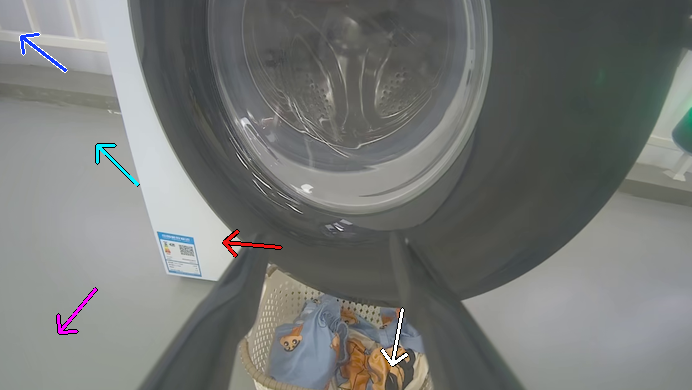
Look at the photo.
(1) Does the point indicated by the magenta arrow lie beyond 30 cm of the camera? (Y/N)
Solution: Y.
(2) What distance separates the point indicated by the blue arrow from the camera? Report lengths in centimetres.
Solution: 119.9 cm.
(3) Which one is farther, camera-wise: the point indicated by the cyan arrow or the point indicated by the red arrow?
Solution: The point indicated by the cyan arrow.
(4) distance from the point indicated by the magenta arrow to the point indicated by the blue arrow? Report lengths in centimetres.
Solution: 143.1 cm.
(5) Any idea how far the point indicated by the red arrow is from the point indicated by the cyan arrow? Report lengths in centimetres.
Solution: 84.9 cm.
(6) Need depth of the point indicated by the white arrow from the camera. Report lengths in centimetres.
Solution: 45.7 cm.
